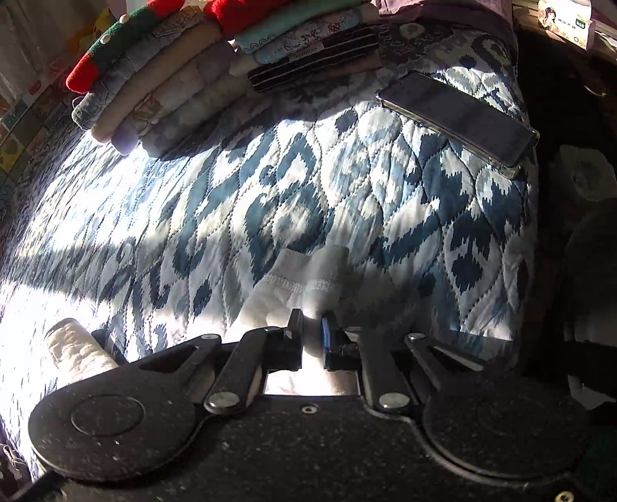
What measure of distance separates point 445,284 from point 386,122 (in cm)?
16.6

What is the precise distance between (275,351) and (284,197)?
0.549ft

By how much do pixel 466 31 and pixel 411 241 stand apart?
0.421 m

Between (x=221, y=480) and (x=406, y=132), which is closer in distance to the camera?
(x=221, y=480)

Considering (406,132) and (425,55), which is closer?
(406,132)

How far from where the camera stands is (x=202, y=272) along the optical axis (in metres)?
0.235

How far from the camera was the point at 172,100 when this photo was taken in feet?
1.083

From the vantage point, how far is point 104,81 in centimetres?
25.3

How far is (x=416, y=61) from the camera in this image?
297 millimetres

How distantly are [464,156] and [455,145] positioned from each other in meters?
0.016

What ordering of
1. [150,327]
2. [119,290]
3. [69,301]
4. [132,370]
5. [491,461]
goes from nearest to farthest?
[491,461] < [132,370] < [150,327] < [119,290] < [69,301]

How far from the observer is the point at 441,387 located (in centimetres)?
6.2

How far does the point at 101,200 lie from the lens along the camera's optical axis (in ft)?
1.259

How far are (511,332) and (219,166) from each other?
0.312 meters

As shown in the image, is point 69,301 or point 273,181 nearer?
point 273,181

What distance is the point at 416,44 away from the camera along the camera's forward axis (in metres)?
0.322

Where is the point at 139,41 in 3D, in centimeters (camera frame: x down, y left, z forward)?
(-26.5, 21.7, 24.5)

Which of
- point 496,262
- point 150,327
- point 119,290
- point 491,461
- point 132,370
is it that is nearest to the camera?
point 491,461

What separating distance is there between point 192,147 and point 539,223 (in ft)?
1.313

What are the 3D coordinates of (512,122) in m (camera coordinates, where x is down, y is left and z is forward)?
(-0.125, -0.199, 0.210)

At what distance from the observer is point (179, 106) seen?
0.343 metres

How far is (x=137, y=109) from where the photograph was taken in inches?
12.48

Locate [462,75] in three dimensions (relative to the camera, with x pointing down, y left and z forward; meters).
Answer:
(-0.207, -0.183, 0.261)
